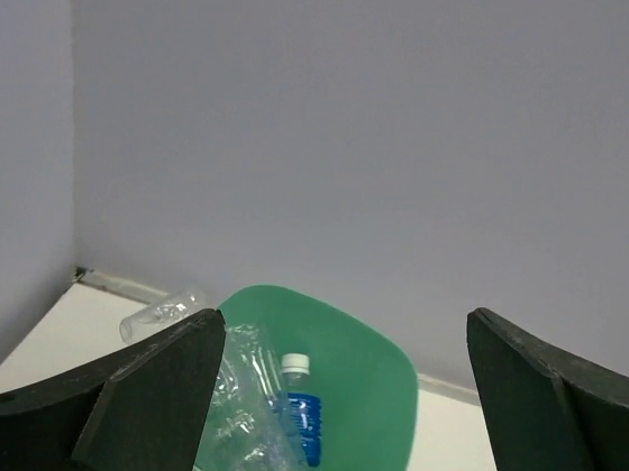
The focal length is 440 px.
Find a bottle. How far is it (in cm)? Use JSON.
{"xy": [306, 405], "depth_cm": 45.2}
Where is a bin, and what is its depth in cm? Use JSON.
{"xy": [363, 375], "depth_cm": 47.2}
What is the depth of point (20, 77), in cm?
44.0
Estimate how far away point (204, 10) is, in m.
0.481
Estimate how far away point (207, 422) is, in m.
0.320
